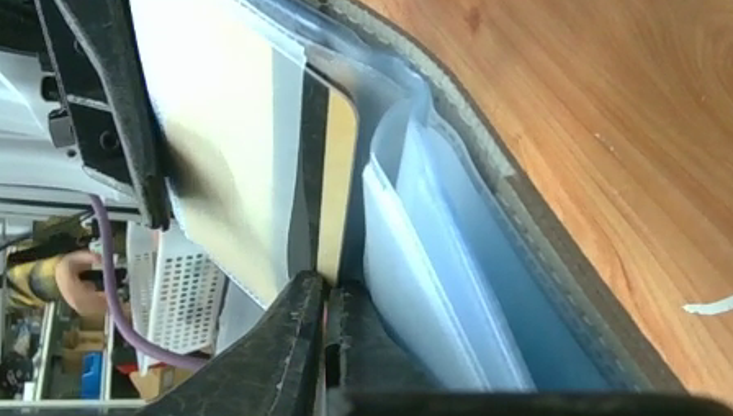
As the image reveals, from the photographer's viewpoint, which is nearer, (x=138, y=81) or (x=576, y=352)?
(x=576, y=352)

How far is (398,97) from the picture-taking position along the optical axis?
0.10 m

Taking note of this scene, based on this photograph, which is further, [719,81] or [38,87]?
[38,87]

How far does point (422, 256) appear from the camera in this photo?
104 millimetres

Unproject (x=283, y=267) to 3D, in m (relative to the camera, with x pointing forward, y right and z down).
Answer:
(0.157, -0.019, 0.013)

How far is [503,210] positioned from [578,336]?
1.9 centimetres

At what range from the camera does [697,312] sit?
213mm

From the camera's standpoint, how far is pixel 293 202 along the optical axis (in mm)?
138

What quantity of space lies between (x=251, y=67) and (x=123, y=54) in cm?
5.9

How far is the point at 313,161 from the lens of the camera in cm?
12.5

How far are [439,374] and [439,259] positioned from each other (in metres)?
0.02

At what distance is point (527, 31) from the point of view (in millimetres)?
314

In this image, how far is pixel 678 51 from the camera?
22.9cm

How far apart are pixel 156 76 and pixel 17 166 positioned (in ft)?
1.07

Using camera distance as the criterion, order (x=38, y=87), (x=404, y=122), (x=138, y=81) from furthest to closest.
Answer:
(x=38, y=87) > (x=138, y=81) > (x=404, y=122)

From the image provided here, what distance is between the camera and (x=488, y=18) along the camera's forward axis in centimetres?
35.0

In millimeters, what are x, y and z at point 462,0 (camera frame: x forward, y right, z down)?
(378, 51, -112)

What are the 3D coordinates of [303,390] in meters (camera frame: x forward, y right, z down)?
(0.087, -0.008, 0.022)

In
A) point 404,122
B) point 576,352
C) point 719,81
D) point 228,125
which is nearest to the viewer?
point 576,352

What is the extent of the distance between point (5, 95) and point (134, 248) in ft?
2.76

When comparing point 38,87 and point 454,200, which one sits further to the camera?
point 38,87

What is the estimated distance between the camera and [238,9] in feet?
0.40

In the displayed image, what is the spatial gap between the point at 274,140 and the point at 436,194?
0.05 m
